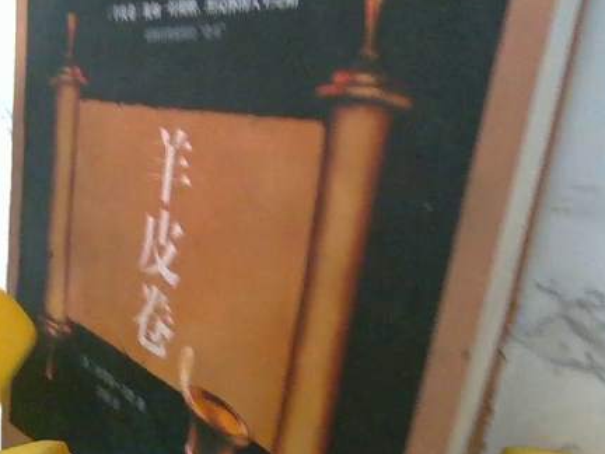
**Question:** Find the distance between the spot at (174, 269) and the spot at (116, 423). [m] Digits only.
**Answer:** 0.046

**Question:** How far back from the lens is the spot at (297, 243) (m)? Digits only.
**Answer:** 0.096

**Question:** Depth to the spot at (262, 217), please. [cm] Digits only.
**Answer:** 10.1

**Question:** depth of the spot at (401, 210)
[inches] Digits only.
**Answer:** 3.3

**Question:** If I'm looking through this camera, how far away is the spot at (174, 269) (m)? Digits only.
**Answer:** 0.117

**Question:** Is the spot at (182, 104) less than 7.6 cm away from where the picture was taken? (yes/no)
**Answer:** no

